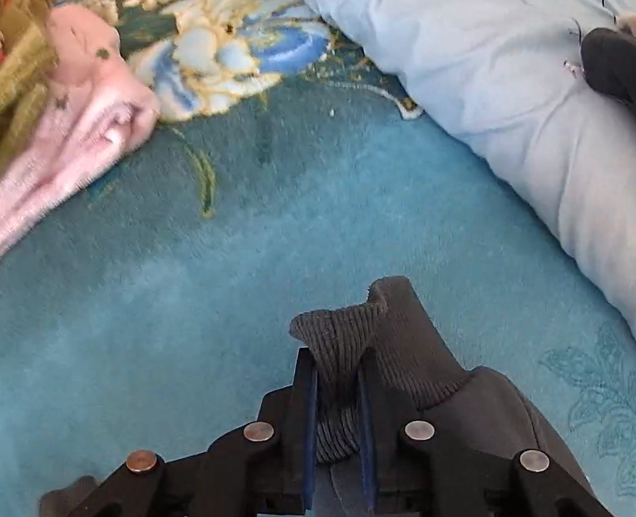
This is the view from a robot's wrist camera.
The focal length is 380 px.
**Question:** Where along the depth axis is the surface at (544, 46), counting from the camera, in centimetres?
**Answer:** 20.4 centimeters

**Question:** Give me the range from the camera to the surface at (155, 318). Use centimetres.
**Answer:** 19.6 centimeters

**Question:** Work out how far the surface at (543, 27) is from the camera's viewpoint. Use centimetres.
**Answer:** 20.6 centimeters

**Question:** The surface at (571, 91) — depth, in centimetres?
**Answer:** 19.2 centimeters

